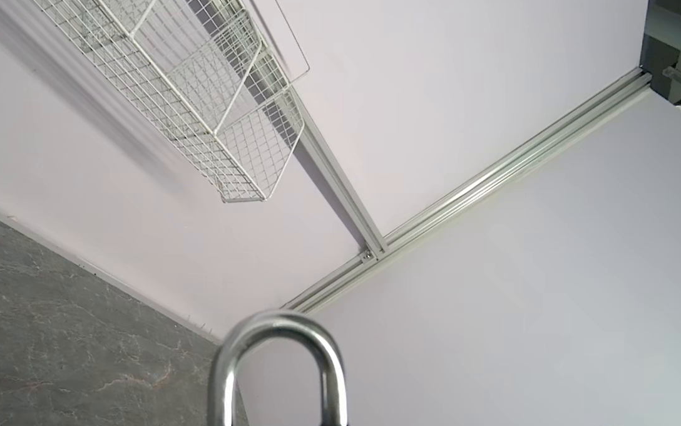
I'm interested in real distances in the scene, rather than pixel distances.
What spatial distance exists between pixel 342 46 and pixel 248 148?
0.577 ft

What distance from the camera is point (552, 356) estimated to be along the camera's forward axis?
2.406ft

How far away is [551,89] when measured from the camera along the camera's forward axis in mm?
847

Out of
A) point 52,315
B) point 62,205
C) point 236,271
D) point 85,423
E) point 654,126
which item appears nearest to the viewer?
point 85,423

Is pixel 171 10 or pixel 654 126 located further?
pixel 654 126

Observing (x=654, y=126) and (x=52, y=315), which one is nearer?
(x=52, y=315)

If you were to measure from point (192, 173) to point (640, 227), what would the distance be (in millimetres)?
742

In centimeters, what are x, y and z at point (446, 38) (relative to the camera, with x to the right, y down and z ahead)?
(14.3, -22.7, 66.4)

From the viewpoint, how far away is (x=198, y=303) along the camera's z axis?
2.601ft

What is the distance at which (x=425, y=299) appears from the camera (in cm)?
84.9

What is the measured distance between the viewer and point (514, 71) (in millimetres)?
773

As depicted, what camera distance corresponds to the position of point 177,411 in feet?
1.923

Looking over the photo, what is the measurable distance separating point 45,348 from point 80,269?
157 millimetres

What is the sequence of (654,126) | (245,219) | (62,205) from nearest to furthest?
(62,205) → (245,219) → (654,126)

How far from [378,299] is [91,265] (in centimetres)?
54.8

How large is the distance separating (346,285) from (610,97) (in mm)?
594

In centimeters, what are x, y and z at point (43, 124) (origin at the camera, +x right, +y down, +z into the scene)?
(-36.7, -10.3, 48.2)

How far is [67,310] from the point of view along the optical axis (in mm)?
497

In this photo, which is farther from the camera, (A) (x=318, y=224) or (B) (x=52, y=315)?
(A) (x=318, y=224)

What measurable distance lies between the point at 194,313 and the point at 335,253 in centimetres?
31.2

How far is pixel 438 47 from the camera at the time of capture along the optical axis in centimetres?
66.7

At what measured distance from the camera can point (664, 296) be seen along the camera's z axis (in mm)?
734

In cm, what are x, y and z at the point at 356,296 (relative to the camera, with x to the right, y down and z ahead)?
(2.9, 16.7, 89.8)
